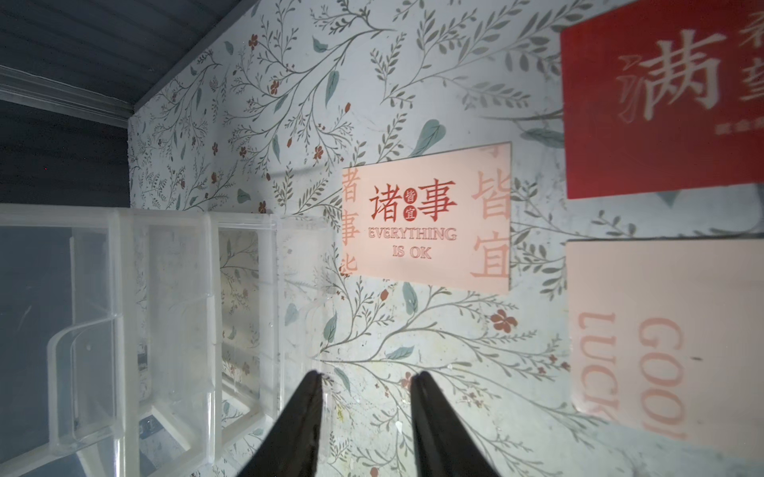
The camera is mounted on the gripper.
**Which gripper-frame move puts the fingers right at the pale peach postcard at x=425, y=209?
[A] 4.1 centimetres to the right, 1.1 centimetres up, 13.2 centimetres forward
[B] 4.1 centimetres to the left, 1.1 centimetres up, 13.2 centimetres forward**
[A] 4.1 centimetres to the right, 1.1 centimetres up, 13.2 centimetres forward

**Gripper needs to go left or right to reach the red postcard at x=664, y=62?
[A] left
[B] right**
[B] right

**What is the remaining forward travel for the fingers to reach the red postcard at x=664, y=62?
[A] 14.3 centimetres
[B] 9.2 centimetres
[C] 3.8 centimetres
[D] 6.0 centimetres**
[B] 9.2 centimetres

